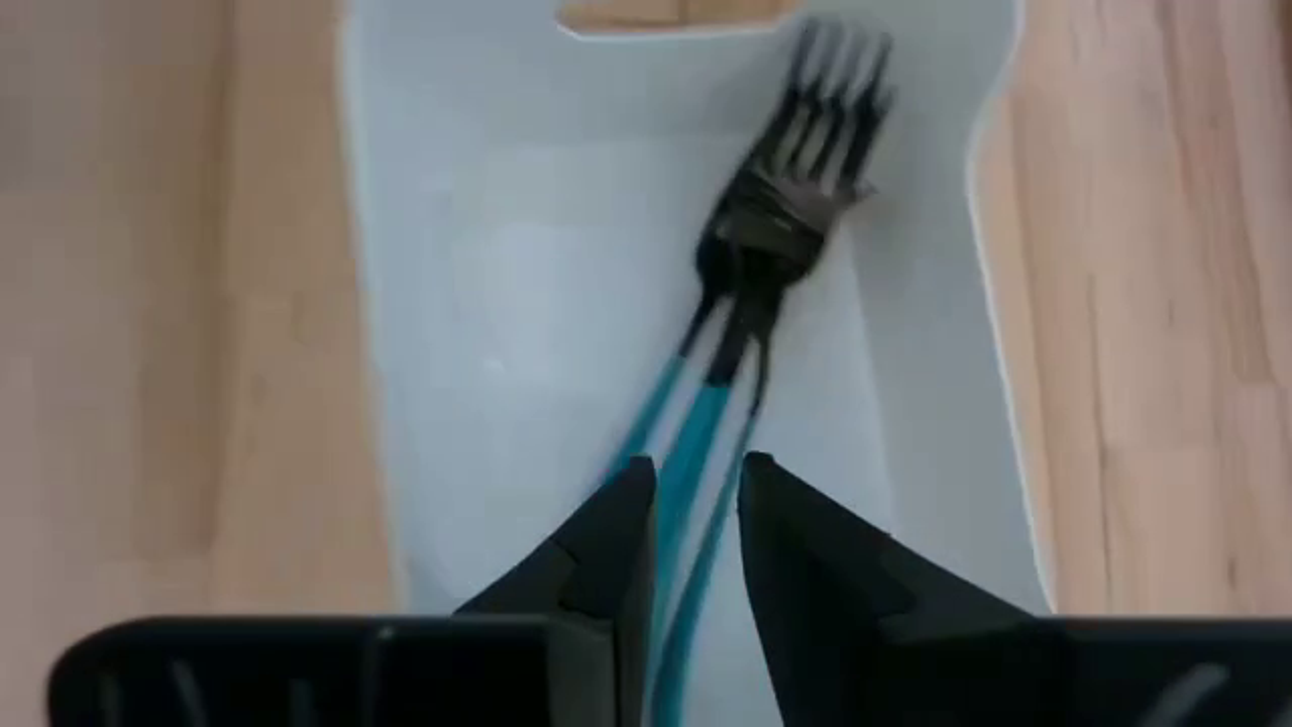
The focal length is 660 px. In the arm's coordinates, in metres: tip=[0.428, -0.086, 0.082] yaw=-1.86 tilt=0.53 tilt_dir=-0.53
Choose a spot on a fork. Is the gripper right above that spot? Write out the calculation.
Fork: pixel (796, 184)
Where the gripper would land: (638, 474)
Error right in the picture ≈ 0.031 m
Error up in the picture ≈ 0.070 m
Picture right, in the arm's axes = (cos(yaw), sin(yaw)) = (cos(-1.86), sin(-1.86)) = (-0.285, -0.958)
Picture up, in the arm's axes = (-sin(yaw), cos(yaw)) = (0.958, -0.285)
Move = error right * picture right + error up * picture up = 0.031 * (-0.285, -0.958) + 0.070 * (0.958, -0.285) = (0.058, -0.050) m
New position = tip + move = (0.428, -0.086) + (0.058, -0.050) = (0.486, -0.136) m
Length of the move = sqrt(0.058^2 + (-0.050)^2) = 0.077 m
Lined up (within 0.02 m)? 0.077 >= 0.02, so no
